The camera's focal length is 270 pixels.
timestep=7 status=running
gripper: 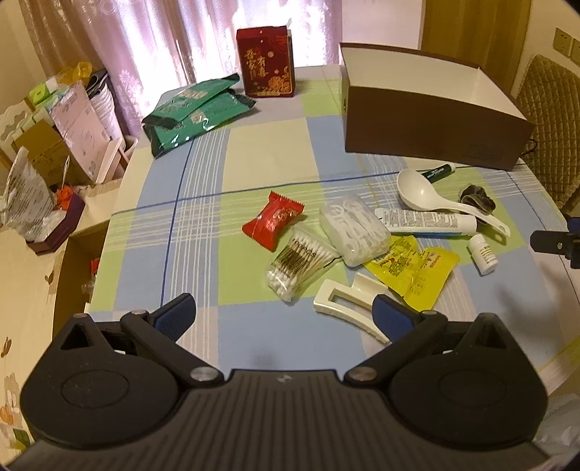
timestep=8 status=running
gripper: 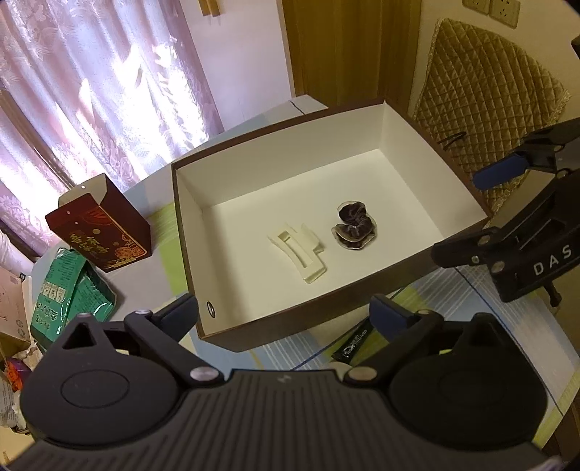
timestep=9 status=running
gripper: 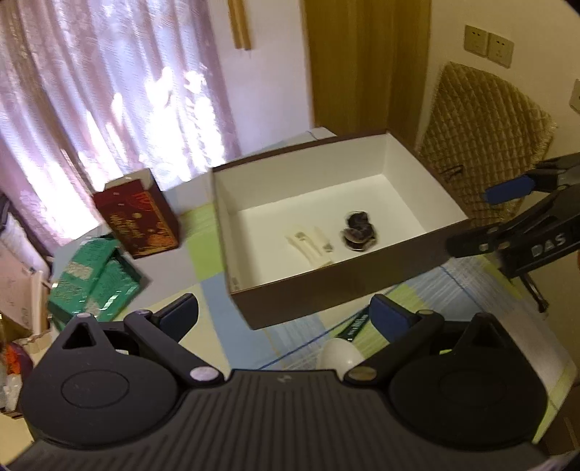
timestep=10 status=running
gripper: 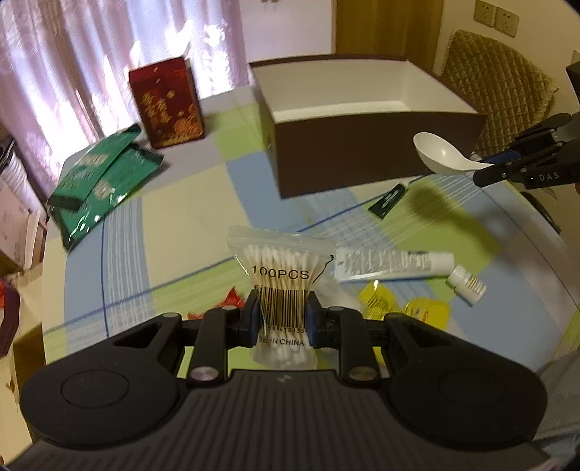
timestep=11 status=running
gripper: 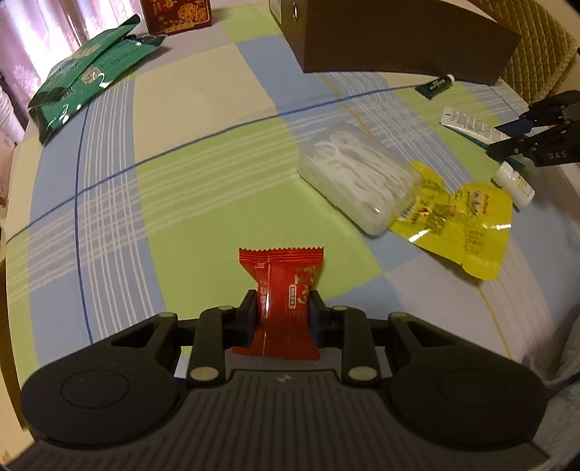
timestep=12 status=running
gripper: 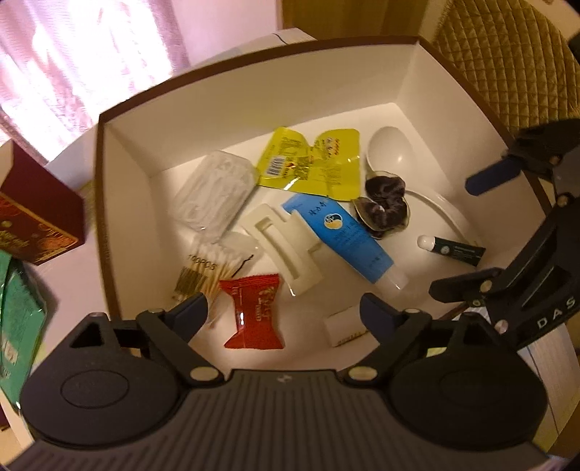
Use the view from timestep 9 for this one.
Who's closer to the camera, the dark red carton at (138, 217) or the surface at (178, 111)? the dark red carton at (138, 217)
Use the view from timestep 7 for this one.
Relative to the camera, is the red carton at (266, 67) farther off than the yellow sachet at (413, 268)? yes
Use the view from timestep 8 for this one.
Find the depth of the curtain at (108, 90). approx. 93.7 cm
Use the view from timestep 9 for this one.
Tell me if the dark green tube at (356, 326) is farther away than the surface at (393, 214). no
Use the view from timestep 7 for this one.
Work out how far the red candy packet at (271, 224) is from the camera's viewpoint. approx. 32.2 cm
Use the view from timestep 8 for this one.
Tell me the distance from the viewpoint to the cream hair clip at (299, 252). approx. 35.8 cm
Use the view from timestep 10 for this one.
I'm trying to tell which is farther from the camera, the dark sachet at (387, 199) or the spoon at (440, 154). the dark sachet
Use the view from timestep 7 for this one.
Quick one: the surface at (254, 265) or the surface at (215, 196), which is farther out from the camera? the surface at (215, 196)
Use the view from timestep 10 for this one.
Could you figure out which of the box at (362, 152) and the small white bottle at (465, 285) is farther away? the box
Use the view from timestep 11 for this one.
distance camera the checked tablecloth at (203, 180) approx. 21.3 cm
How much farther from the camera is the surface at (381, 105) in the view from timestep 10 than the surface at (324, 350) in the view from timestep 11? 36.7 cm
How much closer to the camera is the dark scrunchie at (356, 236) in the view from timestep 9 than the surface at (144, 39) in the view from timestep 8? 42.9 cm
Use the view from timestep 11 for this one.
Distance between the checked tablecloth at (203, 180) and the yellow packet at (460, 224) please approx. 20.4 cm
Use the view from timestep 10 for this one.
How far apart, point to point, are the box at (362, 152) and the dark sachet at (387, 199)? approx. 7.5 cm
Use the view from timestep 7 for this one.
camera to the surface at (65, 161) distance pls approx. 79.9 cm
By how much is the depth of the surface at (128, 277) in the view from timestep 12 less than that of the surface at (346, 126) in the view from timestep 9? 59.4 cm
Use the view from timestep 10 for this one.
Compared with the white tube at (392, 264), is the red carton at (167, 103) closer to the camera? no
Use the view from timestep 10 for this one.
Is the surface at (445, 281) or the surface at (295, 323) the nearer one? the surface at (295, 323)
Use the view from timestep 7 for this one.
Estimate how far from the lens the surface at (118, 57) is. approx. 107.2 cm
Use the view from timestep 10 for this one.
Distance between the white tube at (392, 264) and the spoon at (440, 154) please approx. 14.1 cm
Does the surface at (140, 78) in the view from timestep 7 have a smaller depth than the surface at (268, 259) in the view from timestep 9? no
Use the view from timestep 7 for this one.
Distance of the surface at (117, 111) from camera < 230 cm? yes
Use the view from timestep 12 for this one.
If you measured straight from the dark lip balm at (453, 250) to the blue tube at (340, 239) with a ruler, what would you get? approx. 12.5 cm
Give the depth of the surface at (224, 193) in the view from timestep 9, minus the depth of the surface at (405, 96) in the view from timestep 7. 16.5 cm
